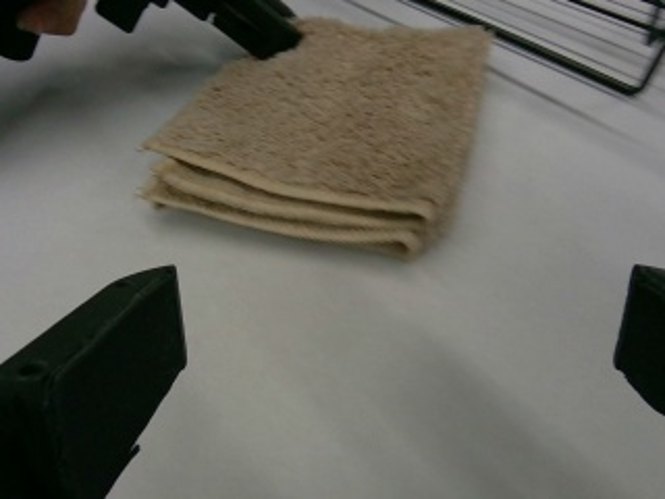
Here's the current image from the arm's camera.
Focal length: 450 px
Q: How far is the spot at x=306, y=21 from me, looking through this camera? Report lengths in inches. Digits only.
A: 9.3
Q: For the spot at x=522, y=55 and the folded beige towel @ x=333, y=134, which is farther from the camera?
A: spot at x=522, y=55
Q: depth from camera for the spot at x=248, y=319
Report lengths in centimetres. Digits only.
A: 16.6
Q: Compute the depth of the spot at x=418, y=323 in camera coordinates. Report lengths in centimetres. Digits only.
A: 15.7
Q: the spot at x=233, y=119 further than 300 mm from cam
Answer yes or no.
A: No
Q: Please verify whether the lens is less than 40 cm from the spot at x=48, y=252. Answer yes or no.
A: Yes
